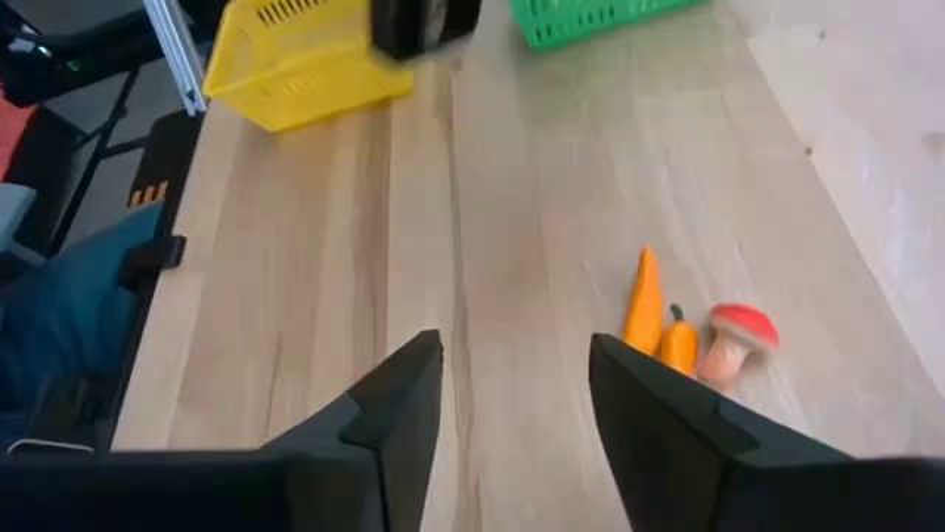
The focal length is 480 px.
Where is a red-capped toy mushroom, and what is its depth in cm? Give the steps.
Location: (746, 333)
Endpoints: (735, 376), (749, 306)
Apparent span = sqrt((749 - 735)^2 + (376 - 306)^2) = 71 px
Real span: about 3.0 cm
Distance from the camera = focal length * real span / apparent span = 480 * 3.0 / 71 = 20.3 cm
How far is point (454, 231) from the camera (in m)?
0.287
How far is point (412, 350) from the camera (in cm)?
9.3
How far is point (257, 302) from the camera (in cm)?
30.6
